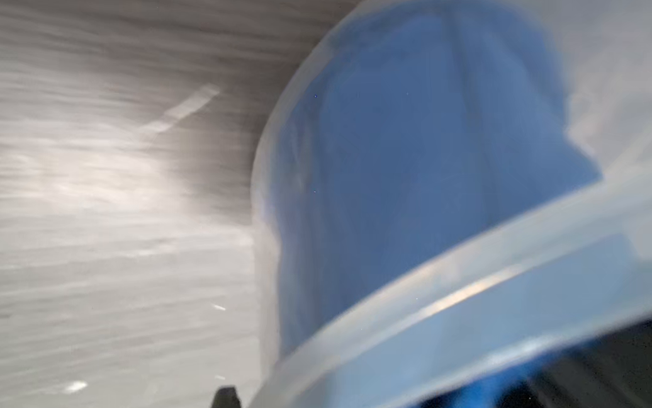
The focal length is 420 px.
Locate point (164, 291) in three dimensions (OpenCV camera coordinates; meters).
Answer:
(-0.058, 0.029, 0.145)

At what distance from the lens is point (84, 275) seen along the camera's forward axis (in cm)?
12.3

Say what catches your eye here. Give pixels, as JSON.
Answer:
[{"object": "plastic container", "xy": [616, 71]}]

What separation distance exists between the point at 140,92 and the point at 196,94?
15 millimetres

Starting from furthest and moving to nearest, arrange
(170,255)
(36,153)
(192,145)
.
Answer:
(170,255), (192,145), (36,153)

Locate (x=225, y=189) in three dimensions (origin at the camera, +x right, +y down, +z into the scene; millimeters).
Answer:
(-33, -5, 132)

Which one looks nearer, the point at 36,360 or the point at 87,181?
the point at 87,181

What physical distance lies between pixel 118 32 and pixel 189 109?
0.087 feet

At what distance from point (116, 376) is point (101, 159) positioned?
95 millimetres

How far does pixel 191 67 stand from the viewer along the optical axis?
103 mm

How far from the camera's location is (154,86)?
10.0 cm

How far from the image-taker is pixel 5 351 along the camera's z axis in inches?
4.87

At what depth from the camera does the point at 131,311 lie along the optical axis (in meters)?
0.14

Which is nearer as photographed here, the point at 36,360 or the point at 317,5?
the point at 317,5

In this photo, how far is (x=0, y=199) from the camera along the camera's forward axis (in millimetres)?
95

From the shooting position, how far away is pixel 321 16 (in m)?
0.11

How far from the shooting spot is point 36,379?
5.43 inches

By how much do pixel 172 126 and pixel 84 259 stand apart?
1.93 inches
